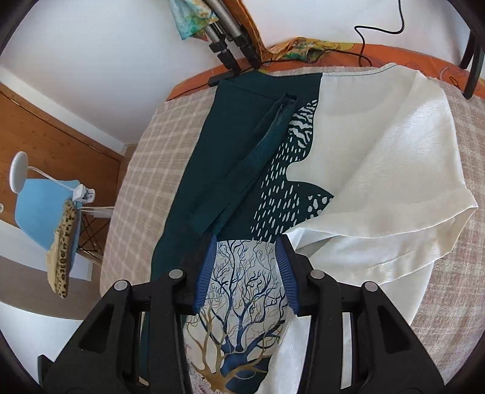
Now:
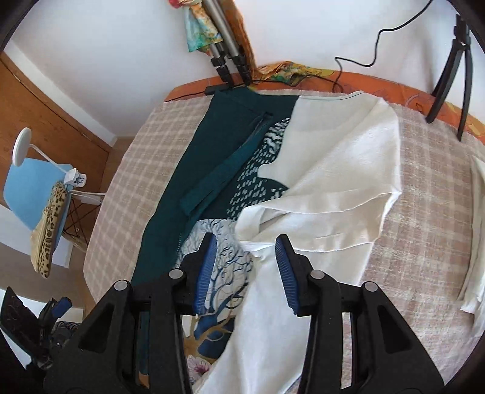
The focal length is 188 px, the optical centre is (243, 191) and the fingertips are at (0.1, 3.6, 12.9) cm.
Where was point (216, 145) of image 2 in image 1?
[228, 143]
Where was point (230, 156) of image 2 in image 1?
[248, 155]
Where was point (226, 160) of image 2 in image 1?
[244, 161]
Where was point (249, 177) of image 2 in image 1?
[276, 182]
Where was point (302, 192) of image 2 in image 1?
[356, 203]
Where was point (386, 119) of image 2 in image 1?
[433, 95]
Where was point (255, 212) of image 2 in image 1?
[294, 236]
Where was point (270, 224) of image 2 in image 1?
[314, 250]
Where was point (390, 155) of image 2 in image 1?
[447, 139]
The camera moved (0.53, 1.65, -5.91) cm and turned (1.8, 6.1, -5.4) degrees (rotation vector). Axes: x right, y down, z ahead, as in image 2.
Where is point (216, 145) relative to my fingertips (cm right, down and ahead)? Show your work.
Same point in image 1: (228, 143)
Lens distortion: small
Corrected for the turn = (228, 143) rotated by (-1.8, -6.1, 5.4) degrees = (212, 147)
Disparity in x = 212 - 216 = -4 px, too small to triangulate
Estimated depth ≈ 28.5 cm
Right of the camera ≈ -4.2 cm
Down from the camera ≈ -7.2 cm
From the fingertips = (right, down, depth) - fingertips = (-4.2, -7.2, 28.5) - (0.1, 3.6, 12.9) = (-4.3, -10.8, 15.6) cm
Is that point where the fingertips would close? no
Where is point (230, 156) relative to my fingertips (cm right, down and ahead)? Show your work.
Same point in image 1: (248, 155)
Lens distortion: small
Corrected for the turn = (248, 155) rotated by (-1.8, -6.1, 5.4) degrees = (231, 161)
Disparity in y = 161 - 156 = 5 px, too small to triangulate
Estimated depth ≈ 25.0 cm
Right of the camera = (x - centre x) × depth / focal length = (230 - 243) × 25.0 / 188 = -1.7 cm
Down from the camera = (y - centre y) × depth / focal length = (156 - 191) × 25.0 / 188 = -4.7 cm
From the fingertips = (right, down, depth) - fingertips = (-1.7, -4.7, 25.0) - (0.1, 3.6, 12.9) = (-1.8, -8.3, 12.1) cm
Is that point where the fingertips would close? no
